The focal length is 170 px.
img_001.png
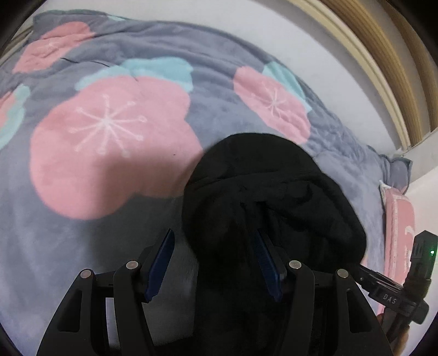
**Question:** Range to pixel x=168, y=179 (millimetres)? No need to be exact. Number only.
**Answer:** 172

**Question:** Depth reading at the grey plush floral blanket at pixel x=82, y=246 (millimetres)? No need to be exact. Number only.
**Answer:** 113

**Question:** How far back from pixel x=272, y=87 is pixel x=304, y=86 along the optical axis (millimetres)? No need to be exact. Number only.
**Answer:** 66

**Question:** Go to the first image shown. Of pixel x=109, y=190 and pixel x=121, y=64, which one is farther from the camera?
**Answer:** pixel x=121, y=64

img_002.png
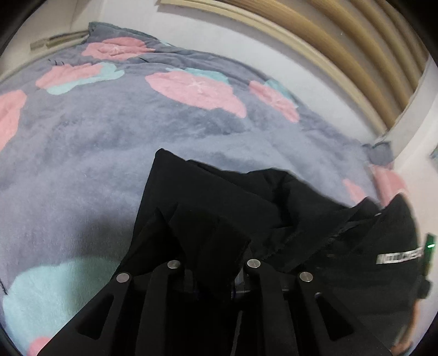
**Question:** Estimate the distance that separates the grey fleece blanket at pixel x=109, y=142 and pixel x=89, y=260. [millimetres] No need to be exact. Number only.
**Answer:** 131

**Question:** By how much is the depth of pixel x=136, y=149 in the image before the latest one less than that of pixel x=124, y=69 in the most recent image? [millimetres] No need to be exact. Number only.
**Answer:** 135

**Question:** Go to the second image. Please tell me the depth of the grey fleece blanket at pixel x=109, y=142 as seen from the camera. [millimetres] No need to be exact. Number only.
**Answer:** 163

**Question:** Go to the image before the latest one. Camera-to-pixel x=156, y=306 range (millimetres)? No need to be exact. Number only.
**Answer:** 124

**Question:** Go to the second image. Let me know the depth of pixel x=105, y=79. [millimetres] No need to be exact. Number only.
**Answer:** 244

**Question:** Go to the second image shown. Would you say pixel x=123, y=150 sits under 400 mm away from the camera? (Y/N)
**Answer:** Y

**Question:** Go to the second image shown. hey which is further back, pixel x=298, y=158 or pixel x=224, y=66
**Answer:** pixel x=224, y=66

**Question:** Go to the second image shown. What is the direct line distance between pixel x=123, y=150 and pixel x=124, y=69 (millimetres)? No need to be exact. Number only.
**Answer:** 308

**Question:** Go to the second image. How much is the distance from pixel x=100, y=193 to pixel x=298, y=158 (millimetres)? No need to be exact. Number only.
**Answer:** 350

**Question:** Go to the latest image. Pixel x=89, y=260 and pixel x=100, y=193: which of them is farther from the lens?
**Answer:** pixel x=100, y=193

